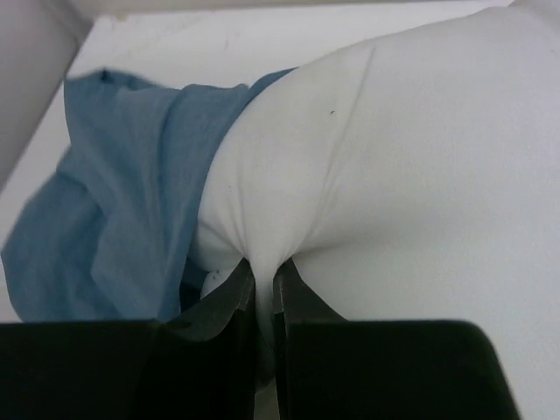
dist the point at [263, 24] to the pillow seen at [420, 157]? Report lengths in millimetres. 353mm
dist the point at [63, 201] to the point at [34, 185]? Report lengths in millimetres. 128mm
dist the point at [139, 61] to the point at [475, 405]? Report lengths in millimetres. 584mm
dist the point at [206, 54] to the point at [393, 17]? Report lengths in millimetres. 243mm
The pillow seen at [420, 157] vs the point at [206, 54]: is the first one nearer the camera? Yes
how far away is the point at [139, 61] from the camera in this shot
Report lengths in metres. 0.510m
